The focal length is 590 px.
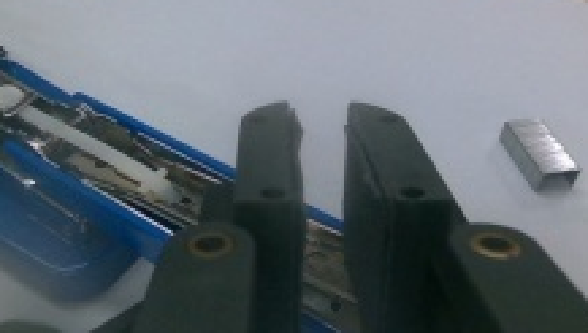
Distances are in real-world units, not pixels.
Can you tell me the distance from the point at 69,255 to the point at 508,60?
0.172 metres

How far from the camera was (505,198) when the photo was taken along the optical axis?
0.178 meters

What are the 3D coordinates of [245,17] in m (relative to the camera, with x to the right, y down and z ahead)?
(-0.020, -0.062, 0.241)

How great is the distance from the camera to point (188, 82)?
0.209 meters

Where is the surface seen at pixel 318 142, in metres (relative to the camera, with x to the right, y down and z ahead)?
(0.008, -0.008, 0.191)

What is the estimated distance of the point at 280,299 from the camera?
7.5 cm

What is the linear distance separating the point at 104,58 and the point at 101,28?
2.2 centimetres

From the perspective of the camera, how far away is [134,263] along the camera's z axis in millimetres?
155

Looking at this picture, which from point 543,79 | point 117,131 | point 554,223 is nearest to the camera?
point 117,131

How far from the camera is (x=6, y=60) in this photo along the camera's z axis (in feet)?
0.633

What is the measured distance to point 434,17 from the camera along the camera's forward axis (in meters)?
0.246

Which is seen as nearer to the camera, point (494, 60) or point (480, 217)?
point (480, 217)

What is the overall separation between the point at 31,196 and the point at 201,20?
11.7cm

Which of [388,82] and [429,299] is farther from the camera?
[388,82]

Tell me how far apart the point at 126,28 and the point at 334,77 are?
88mm

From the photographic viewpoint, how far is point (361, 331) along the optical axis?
0.094 meters

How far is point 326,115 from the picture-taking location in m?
0.201
